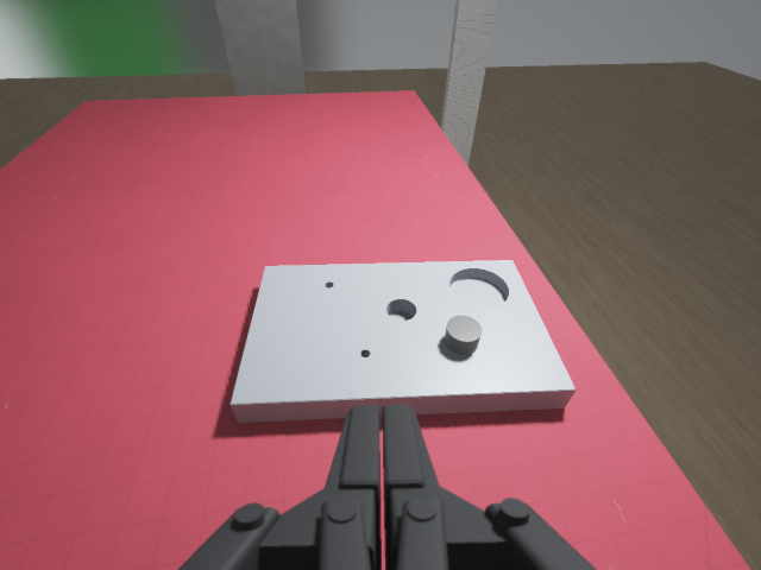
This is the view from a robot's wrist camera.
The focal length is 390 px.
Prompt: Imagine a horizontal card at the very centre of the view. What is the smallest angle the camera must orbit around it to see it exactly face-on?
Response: 47°.

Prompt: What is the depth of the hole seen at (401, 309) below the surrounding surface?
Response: 12 mm.

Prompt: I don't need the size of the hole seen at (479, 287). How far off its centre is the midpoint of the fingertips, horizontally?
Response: 166 mm.

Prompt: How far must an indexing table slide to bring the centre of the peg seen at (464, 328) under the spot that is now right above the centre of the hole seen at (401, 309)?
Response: 44 mm.

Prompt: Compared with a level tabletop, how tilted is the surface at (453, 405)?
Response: 90°.

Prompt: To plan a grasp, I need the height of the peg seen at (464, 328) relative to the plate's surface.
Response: 12 mm.

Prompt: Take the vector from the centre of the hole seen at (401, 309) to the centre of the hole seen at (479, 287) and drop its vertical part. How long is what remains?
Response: 60 mm.

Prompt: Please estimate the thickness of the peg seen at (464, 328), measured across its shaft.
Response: 20 mm.

